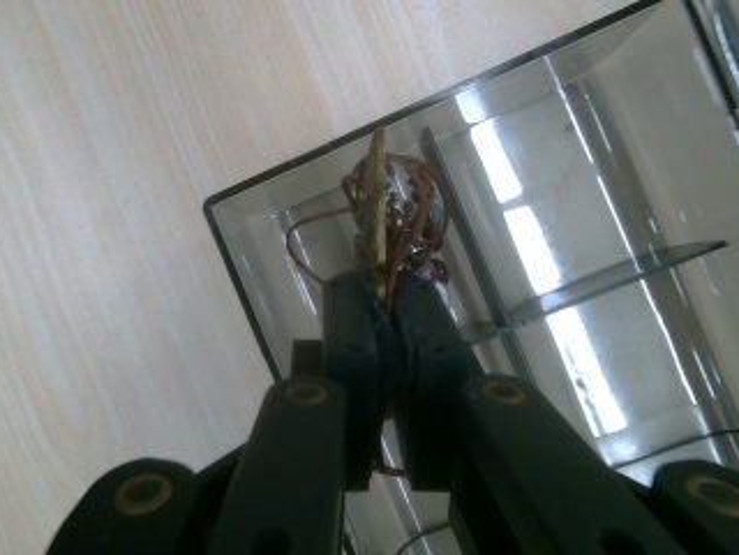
Tell me how far into the scene the spot at (75,137) sits, measured from the camera. [m] Reply in plain English.
It's 0.170 metres away.
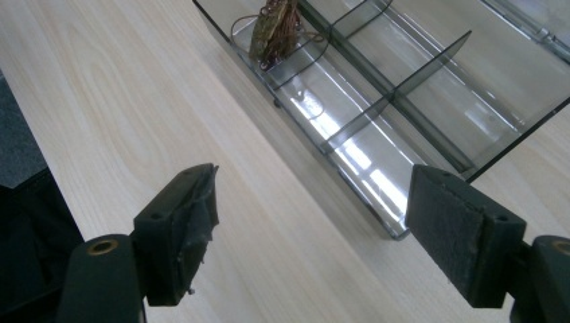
Tell me how far into the scene the spot at (113,160) sits, measured from the camera. [m] Reply in plain English.
It's 0.208 metres away.
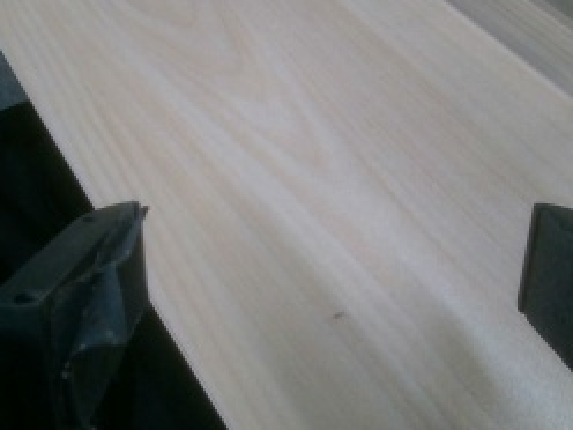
Tell me how far into the scene the spot at (555,195) sits, measured from the camera. [m] Reply in plain English.
It's 0.141 metres away.
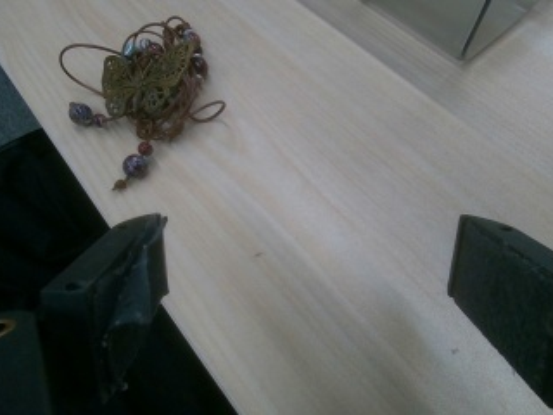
Tell me how far into the scene the spot at (548,268) sits, measured from the camera. [m] Reply in plain English.
It's 0.069 metres away.
